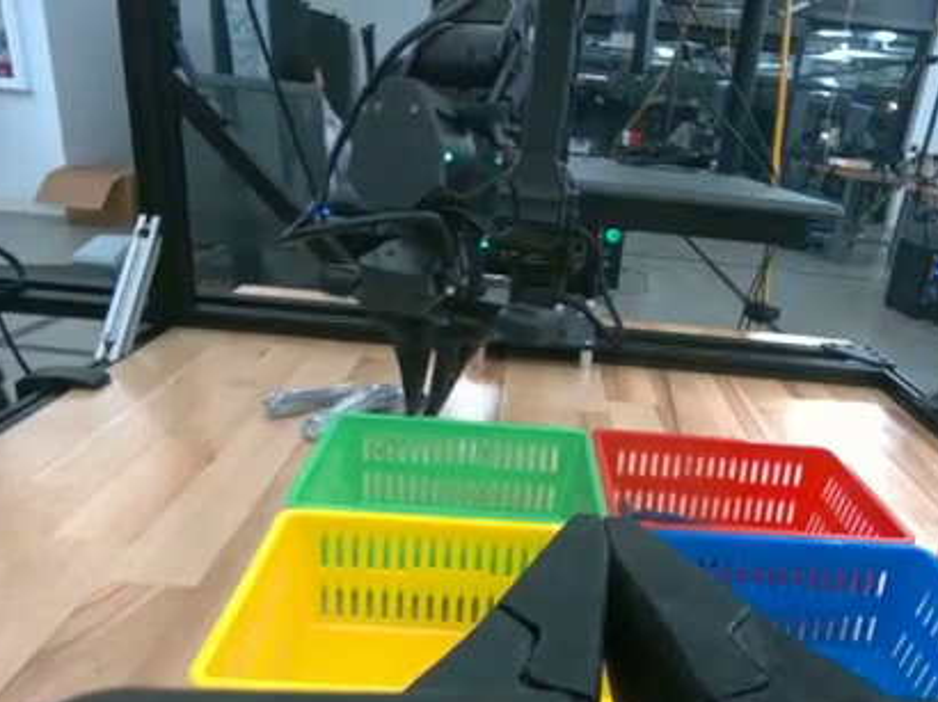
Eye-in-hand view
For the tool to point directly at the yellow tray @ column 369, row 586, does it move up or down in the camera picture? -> Down.
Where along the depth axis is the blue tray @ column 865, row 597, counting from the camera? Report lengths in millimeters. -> Roughly 358 mm.
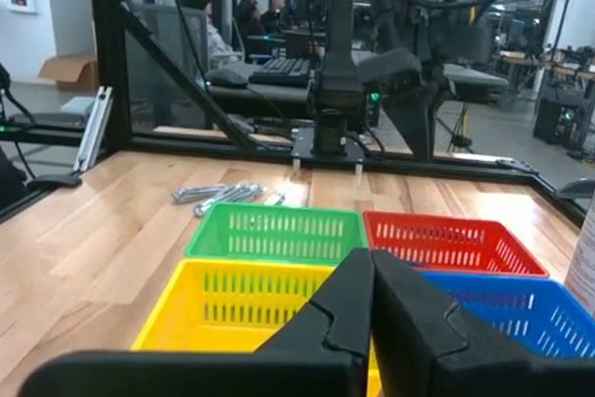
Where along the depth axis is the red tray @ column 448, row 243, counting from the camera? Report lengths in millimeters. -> Roughly 464 mm.
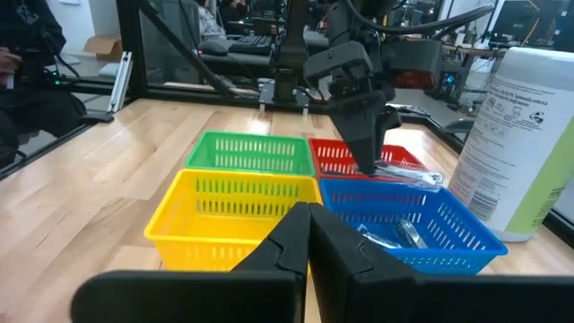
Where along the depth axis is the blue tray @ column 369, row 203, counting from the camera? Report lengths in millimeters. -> Roughly 344 mm.
